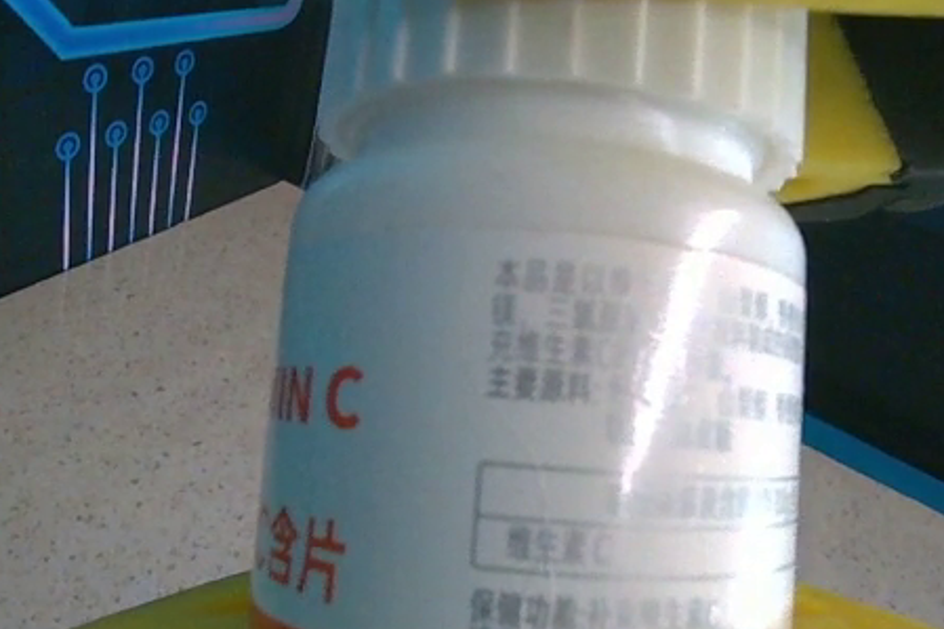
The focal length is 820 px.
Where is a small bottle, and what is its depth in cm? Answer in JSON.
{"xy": [532, 438], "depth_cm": 5.1}
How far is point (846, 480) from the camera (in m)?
0.591
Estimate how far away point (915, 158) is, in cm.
10.1
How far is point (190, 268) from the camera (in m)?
0.565
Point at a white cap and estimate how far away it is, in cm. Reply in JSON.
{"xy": [564, 49], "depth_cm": 5.5}
